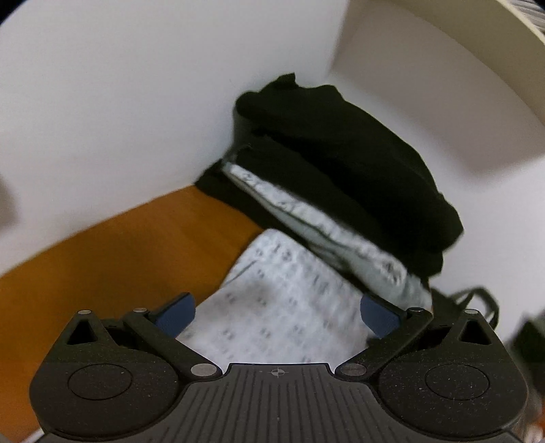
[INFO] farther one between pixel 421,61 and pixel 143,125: pixel 421,61
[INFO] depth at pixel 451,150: 18.2 inches
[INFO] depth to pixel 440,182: 19.8 inches
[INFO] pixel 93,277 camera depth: 6.9 inches
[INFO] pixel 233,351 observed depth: 7.4 inches
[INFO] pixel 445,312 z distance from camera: 20.8 inches
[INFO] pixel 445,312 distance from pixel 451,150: 15.5 inches
